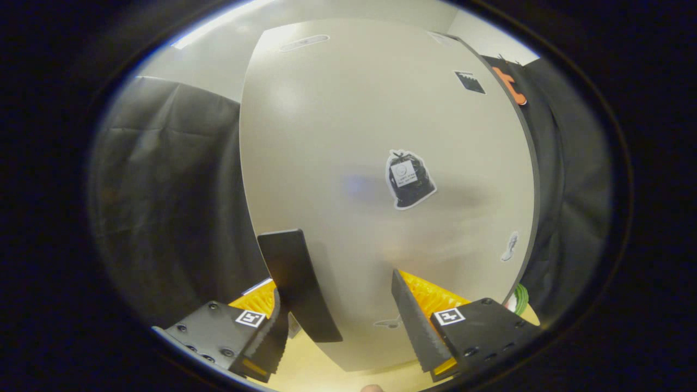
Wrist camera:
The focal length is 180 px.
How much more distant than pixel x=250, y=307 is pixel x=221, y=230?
47.4 cm.
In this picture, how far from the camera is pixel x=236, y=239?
60.2 cm.
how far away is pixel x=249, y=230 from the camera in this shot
66.7 cm.
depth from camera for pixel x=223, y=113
57.9 cm.
